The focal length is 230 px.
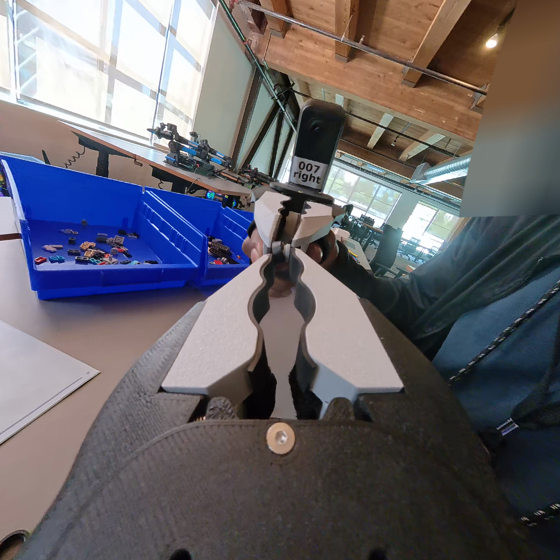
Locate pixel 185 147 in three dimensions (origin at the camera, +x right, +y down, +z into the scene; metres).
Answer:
(-0.856, -1.203, 2.138)

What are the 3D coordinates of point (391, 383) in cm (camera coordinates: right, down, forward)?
(3.1, 2.9, 6.5)

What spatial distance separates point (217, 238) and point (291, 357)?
0.460m

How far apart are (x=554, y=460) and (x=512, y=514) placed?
5.1cm

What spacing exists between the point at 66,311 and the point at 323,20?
5.563m

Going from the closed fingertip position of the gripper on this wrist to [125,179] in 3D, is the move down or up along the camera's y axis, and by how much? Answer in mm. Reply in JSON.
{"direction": "up", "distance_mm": 1319}

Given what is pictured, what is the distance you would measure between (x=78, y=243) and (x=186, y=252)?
19.3 centimetres

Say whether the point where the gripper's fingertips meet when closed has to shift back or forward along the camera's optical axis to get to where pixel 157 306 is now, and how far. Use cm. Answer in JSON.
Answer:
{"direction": "forward", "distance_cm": 20.4}

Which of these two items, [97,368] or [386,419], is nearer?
[386,419]

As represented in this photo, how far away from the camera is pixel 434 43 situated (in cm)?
292.8

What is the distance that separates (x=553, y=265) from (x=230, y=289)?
31.1 cm

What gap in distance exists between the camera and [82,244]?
41.2cm

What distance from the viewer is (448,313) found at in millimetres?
320

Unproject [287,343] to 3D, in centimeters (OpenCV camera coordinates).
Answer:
(1.3, 10.7, 39.7)

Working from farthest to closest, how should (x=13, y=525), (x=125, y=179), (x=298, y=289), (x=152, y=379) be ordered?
(x=125, y=179) → (x=13, y=525) → (x=298, y=289) → (x=152, y=379)

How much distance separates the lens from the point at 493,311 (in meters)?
0.259

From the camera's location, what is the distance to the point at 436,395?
62 millimetres

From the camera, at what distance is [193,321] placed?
0.281 ft

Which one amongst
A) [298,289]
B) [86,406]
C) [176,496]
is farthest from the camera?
[86,406]

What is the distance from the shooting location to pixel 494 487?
0.153 ft

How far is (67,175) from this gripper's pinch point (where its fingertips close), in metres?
0.523

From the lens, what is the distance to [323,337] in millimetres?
79

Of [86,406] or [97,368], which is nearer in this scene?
[86,406]

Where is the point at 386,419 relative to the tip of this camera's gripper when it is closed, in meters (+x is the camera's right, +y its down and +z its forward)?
(0.026, 0.050, -0.095)

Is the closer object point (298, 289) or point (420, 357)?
point (420, 357)

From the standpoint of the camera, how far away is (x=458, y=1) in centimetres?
233.0

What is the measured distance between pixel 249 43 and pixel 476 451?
614.3 cm
